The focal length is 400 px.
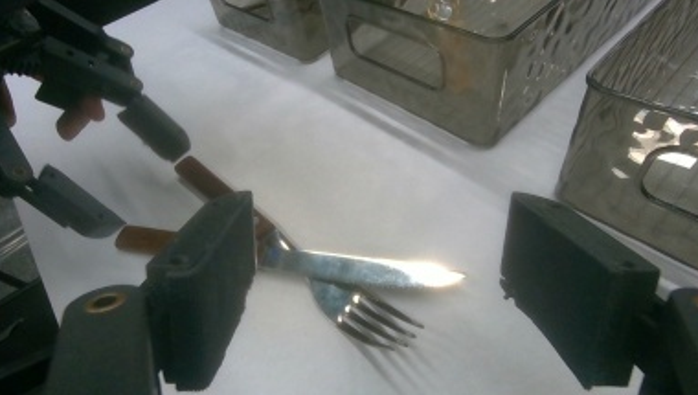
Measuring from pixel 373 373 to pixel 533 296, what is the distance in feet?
0.367

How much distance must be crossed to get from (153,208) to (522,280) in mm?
246

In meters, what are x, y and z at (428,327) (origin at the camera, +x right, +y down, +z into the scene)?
(0.038, 0.061, 0.189)

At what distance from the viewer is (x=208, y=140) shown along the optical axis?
30.5 centimetres

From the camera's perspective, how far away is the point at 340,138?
282 millimetres

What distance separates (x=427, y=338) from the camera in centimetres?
18.6

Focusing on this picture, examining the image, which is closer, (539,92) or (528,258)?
(528,258)

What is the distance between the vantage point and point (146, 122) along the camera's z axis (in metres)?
0.232

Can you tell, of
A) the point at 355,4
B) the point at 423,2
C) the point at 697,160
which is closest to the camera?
the point at 697,160

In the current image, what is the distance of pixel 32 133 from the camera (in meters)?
0.350

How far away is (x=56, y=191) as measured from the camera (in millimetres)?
178

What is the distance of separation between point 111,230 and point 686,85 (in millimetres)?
356

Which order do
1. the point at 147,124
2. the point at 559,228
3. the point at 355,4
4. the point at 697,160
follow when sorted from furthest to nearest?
the point at 355,4
the point at 147,124
the point at 697,160
the point at 559,228

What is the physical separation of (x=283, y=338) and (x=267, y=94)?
207mm

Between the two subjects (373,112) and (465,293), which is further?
(373,112)

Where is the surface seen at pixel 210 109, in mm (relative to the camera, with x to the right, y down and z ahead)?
(-116, -74, 330)

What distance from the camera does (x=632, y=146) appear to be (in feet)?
0.548

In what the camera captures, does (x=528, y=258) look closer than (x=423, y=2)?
Yes

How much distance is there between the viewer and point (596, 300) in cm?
7.1

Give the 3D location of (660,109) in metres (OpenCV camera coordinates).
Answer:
(0.116, -0.033, 0.149)

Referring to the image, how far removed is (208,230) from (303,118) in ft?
0.768

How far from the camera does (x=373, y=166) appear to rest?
0.853 feet

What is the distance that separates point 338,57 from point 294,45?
54mm
